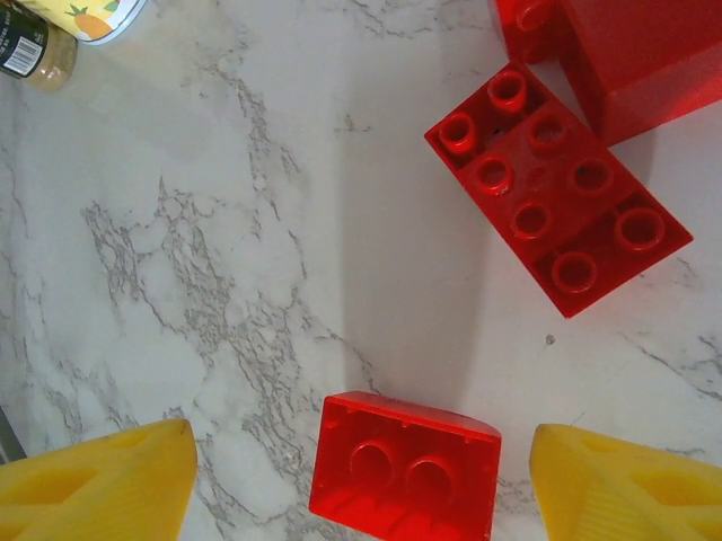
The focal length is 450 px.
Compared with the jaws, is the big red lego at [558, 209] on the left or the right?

Right

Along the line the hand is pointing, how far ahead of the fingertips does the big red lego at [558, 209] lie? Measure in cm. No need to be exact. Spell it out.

Three centimetres

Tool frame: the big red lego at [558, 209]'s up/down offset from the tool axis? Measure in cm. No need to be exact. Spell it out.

Up four centimetres

